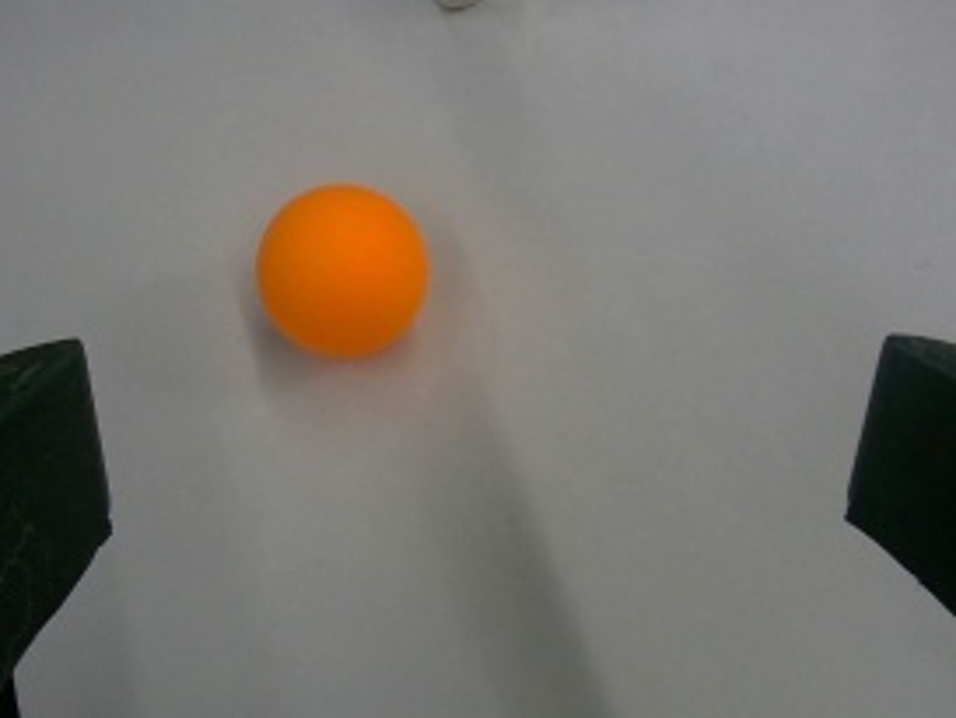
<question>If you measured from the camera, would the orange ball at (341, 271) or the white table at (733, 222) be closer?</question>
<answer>Should be the orange ball.</answer>
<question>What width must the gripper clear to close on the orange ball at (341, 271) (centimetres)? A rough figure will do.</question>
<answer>Best guess: 4 cm.</answer>
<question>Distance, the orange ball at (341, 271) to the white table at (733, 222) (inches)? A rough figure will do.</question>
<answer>It comes to 5 in.</answer>
